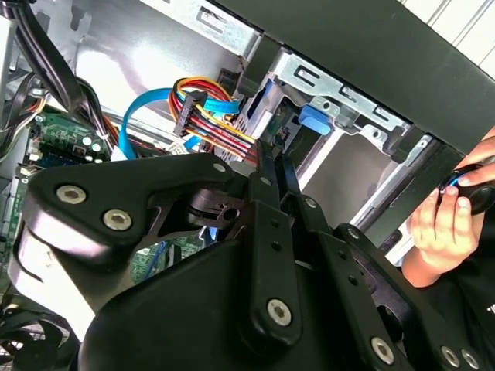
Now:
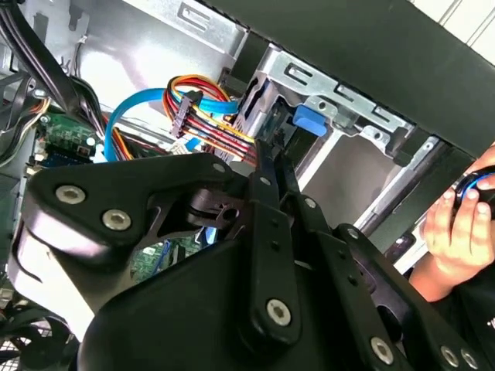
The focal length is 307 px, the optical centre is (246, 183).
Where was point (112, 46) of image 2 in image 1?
[109, 46]
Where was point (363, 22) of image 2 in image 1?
[368, 28]
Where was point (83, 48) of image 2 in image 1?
[80, 47]
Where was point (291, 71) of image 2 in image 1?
[300, 73]
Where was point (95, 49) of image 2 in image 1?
[92, 48]
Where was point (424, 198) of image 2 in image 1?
[418, 192]
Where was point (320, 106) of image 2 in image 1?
[324, 106]
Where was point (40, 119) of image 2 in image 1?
[35, 118]
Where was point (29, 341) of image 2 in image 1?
[21, 345]
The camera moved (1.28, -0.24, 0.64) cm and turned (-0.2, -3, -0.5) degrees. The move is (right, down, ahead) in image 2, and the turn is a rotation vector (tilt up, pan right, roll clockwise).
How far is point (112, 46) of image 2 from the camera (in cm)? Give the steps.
Same point in image 1: (109, 46)
Lens distortion: small
Without the rotation = (109, 46) rotated by (0.2, 3, 0.5) degrees = (129, 47)
Parallax in x = 129 − 112 = 17 px
Pixels from centre = 129 − 246 = -117 px
Depth = (focal length × move right − pixels from centre × move ahead) / parallax = (307 × 1.28 − (-117) × 0.64) / 17 = (392.96 − (-74.88)) / 17 = 467.84 / 17 = 27.5 cm
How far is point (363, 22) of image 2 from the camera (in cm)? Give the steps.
Same point in image 1: (368, 28)
Lens distortion: small
Without the rotation = (368, 28) rotated by (0.2, 3, 0.5) degrees = (389, 24)
Parallax in x = 389 − 363 = 26 px
Pixels from centre = 389 − 246 = 143 px
Depth = (focal length × move right − pixels from centre × move ahead) / parallax = (307 × 1.28 − 143 × 0.64) / 26 = (392.96 − 91.52) / 26 = 301.44 / 26 = 11.6 cm
